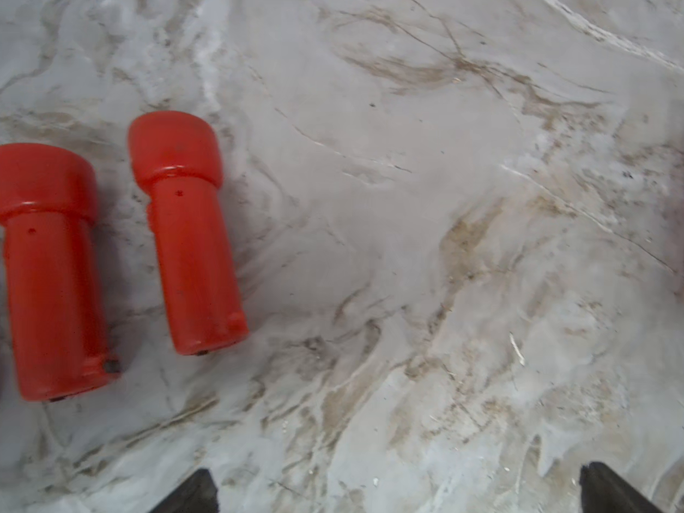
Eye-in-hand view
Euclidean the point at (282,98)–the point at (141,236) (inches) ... 5
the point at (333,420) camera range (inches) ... 8
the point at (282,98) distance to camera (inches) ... 10
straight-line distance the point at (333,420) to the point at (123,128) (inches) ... 9
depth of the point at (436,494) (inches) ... 8
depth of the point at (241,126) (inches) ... 10
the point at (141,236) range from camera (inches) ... 10
